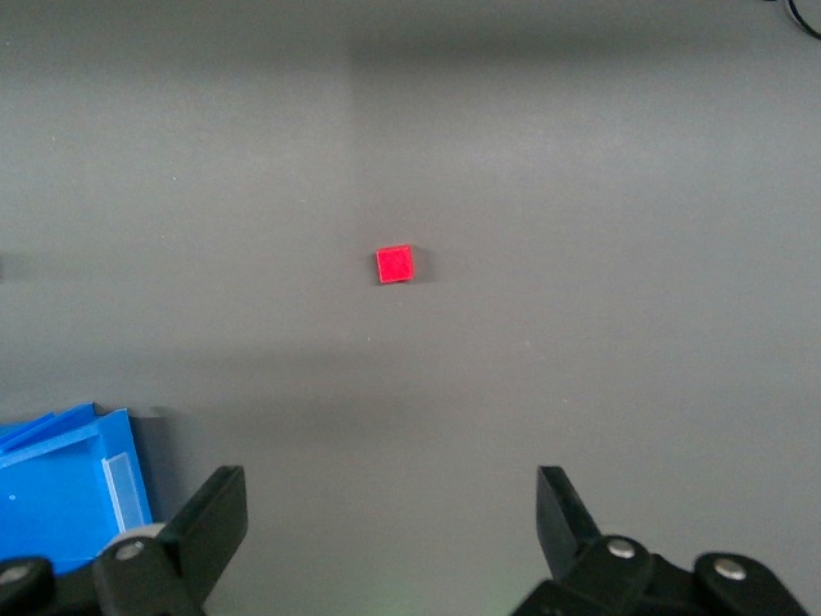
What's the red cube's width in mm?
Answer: About 40 millimeters
